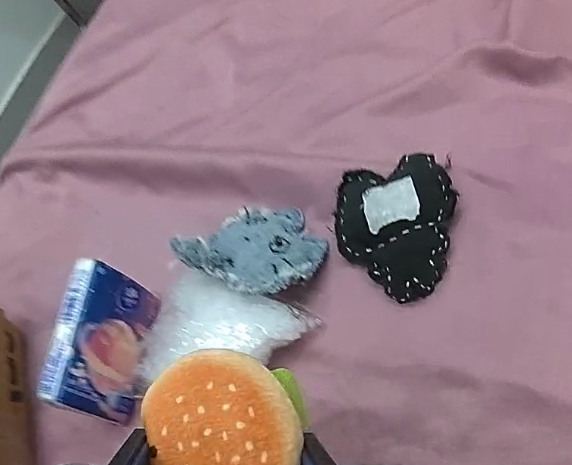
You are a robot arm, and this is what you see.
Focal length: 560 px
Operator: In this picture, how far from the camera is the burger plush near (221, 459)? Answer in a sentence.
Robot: In this image, the depth of the burger plush near (221, 459) is roughly 4.5 in.
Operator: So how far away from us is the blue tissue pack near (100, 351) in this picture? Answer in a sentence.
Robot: From where the picture was taken, the blue tissue pack near (100, 351) is about 9.5 in away.
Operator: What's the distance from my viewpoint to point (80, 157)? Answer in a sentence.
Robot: From where the picture was taken, point (80, 157) is about 13.8 in away.
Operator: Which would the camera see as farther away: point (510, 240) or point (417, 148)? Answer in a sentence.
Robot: Measured from the camera, the farther of point (510, 240) and point (417, 148) is point (417, 148).
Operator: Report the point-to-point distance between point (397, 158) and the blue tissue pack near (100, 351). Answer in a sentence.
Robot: Measured point to point, point (397, 158) and the blue tissue pack near (100, 351) are 6.4 in apart.
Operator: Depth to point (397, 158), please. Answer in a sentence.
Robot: Looking through the camera, point (397, 158) is about 10.2 in away.
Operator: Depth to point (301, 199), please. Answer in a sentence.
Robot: The depth of point (301, 199) is 10.6 in.
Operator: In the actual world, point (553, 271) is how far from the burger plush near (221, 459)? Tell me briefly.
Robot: Straight-line distance, point (553, 271) to the burger plush near (221, 459): 5.9 in.
